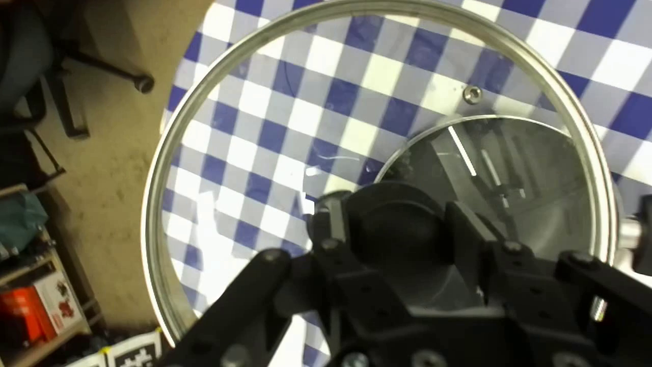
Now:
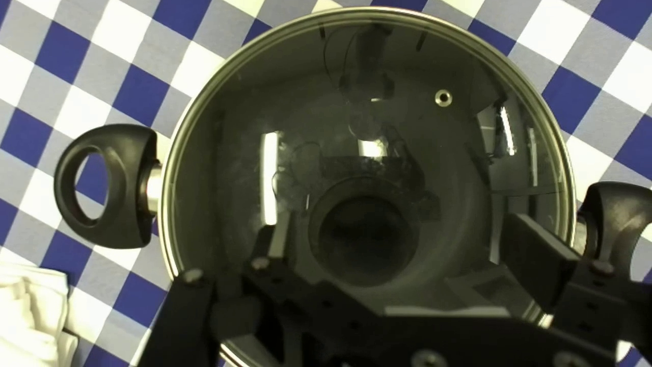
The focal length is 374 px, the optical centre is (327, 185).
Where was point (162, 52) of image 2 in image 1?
[330, 124]
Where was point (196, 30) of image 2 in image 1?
[350, 107]
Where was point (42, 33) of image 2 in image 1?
[259, 123]
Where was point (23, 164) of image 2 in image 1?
[259, 200]
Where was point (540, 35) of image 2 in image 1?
[604, 71]
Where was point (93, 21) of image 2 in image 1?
[287, 112]
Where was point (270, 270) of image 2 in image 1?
on the gripper
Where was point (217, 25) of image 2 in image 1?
[363, 102]
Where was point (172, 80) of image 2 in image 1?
[339, 140]
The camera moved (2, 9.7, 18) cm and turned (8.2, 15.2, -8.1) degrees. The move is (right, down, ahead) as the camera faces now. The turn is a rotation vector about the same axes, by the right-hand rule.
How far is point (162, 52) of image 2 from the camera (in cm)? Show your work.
Same point in image 1: (330, 124)
Lens distortion: small
Without the rotation = (330, 124) rotated by (-8.2, -15.2, 8.1) degrees = (234, 171)
Disparity in y = 171 - 52 = 119 px
Pixels from centre = 171 - 185 = -14 px
Depth = (focal length * move down - pixels from centre * move ahead) / disparity = (374 * 9.7 - (-14) * 18) / 119 = (3627.8 - (-252)) / 119 = 3879.8 / 119 = 32.6 cm
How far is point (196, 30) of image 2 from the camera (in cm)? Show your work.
Same point in image 1: (350, 107)
Lens distortion: small
Without the rotation = (350, 107) rotated by (-8.2, -15.2, 8.1) degrees = (257, 158)
Disparity in y = 158 - 30 = 128 px
Pixels from centre = 158 - 185 = -27 px
Depth = (focal length * move down - pixels from centre * move ahead) / disparity = (374 * 9.7 - (-27) * 18) / 128 = (3627.8 - (-486)) / 128 = 4113.8 / 128 = 32.1 cm
